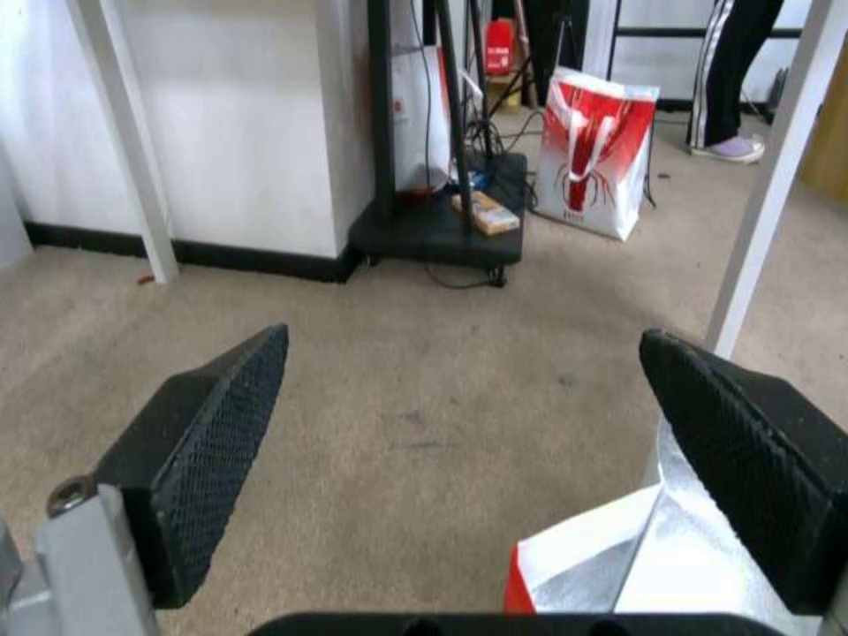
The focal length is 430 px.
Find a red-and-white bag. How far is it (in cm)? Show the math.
Location: (593, 160)
Edge pixels: (541, 145), (647, 162)
Apparent size = sqrt((647 - 541)^2 + (162 - 145)^2) = 107 px
Real size: about 28.4 cm
Distance = focal length * real size / apparent size = 430 * 28.4 / 107 = 114.1 cm
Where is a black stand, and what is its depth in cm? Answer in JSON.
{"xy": [420, 228], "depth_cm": 106.4}
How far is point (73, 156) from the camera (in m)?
1.076
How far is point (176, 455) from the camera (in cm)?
7.1
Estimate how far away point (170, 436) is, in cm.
7.4
